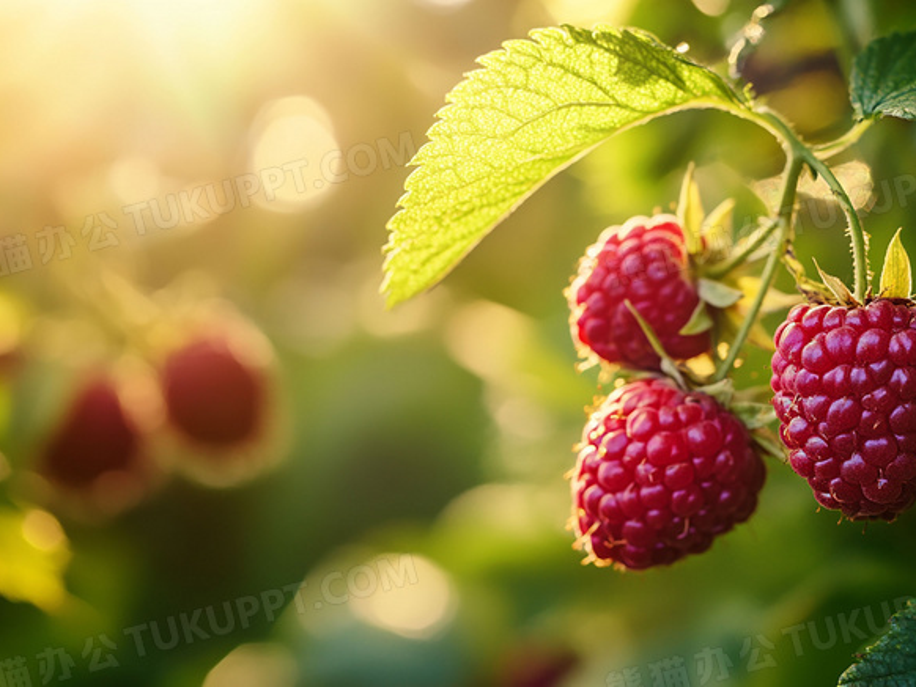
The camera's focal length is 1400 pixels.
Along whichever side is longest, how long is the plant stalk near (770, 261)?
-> 1.0 inches
